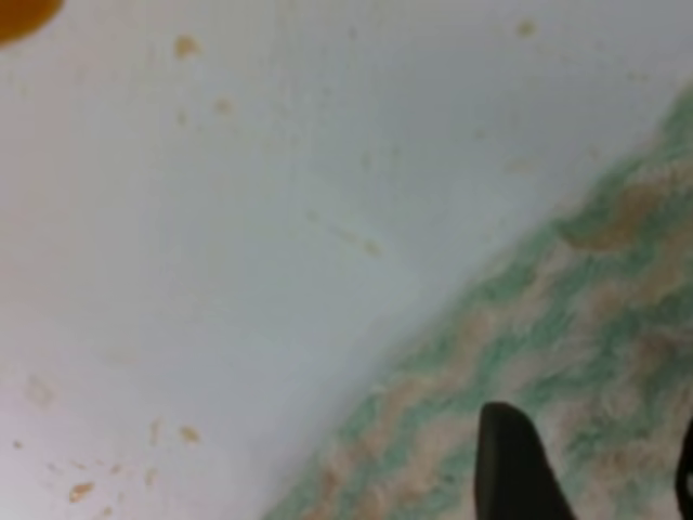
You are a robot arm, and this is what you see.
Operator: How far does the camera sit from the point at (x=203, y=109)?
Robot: About 0.192 m.
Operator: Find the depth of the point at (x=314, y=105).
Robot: About 0.188 m.
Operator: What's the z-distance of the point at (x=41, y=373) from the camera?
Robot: About 0.195 m.
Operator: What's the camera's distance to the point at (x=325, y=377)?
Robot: About 0.187 m.
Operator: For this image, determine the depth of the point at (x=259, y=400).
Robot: About 0.189 m.
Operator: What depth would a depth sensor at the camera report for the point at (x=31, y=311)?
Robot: About 0.197 m.
